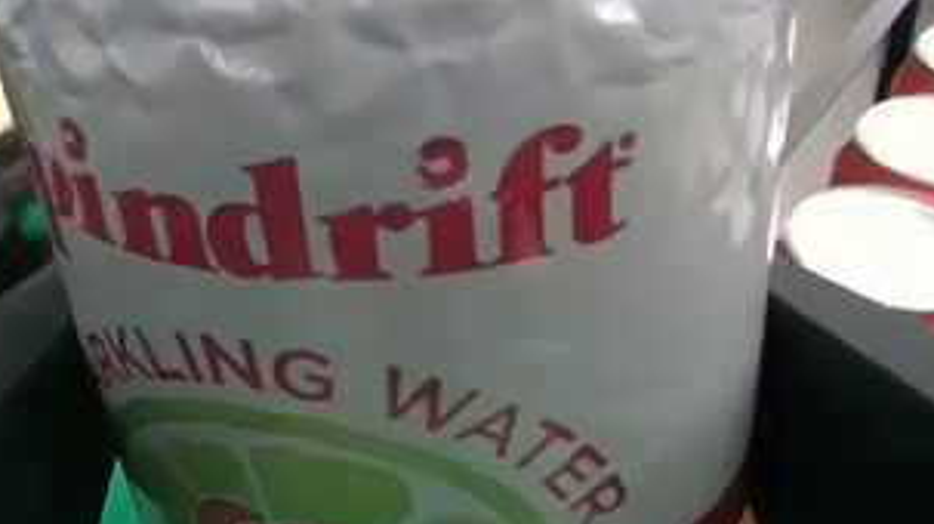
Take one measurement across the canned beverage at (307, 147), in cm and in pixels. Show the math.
Physical span ~ 5.5 cm
Edges: (32, 147), (781, 147)
Span in pixels = 781 - 32 = 749 px
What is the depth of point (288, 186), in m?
0.061
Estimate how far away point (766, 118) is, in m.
0.073
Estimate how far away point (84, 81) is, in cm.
6.4
